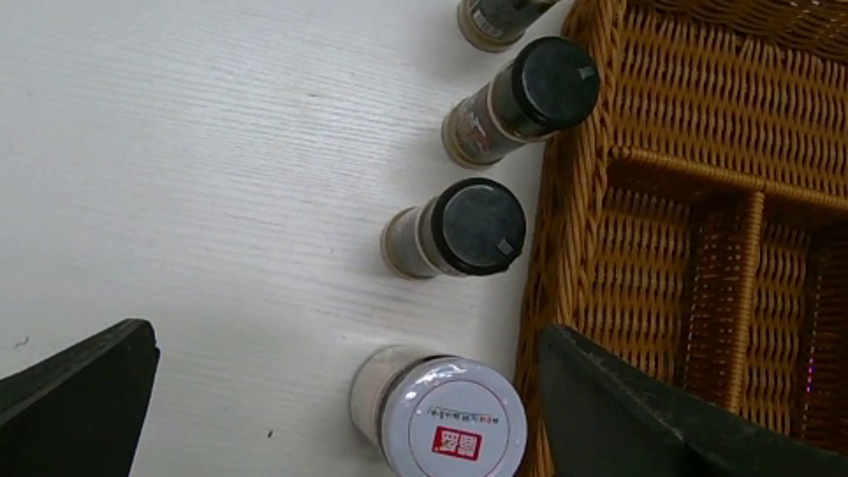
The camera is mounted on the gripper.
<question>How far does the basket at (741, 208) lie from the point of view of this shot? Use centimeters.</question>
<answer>37.3 cm</answer>
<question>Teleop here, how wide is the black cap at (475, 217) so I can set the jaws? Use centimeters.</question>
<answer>3.9 cm</answer>
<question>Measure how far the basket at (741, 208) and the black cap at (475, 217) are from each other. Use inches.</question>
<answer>7.3 in</answer>
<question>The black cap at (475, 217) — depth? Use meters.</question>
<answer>0.281 m</answer>
